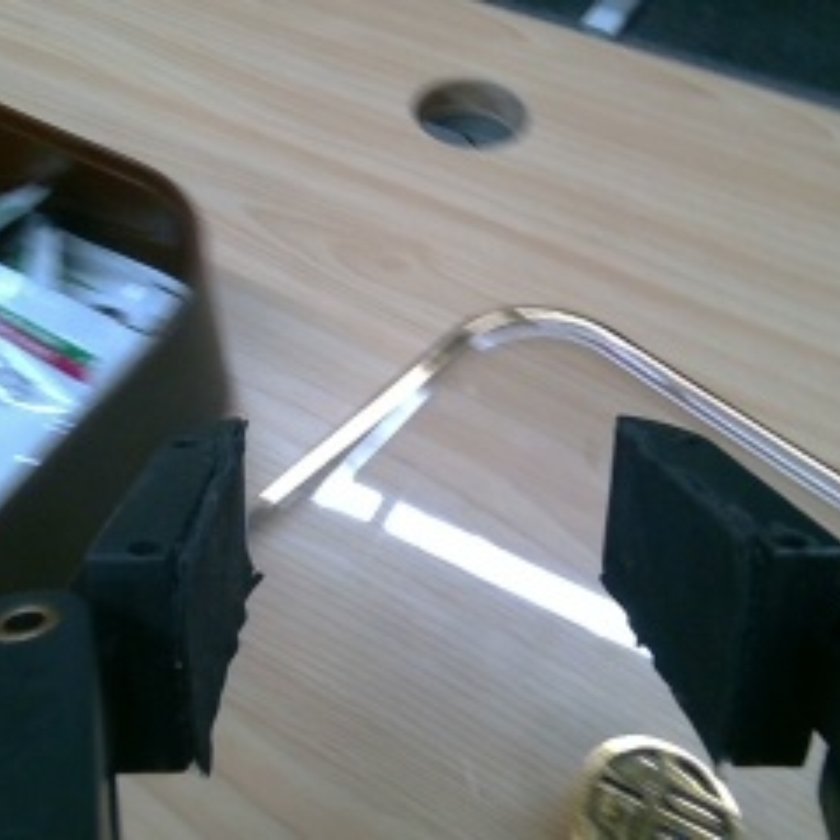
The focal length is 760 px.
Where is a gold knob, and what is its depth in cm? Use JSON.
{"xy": [652, 792], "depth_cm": 15.9}
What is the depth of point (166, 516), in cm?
7.6
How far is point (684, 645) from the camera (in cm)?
8.2
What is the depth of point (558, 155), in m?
0.31
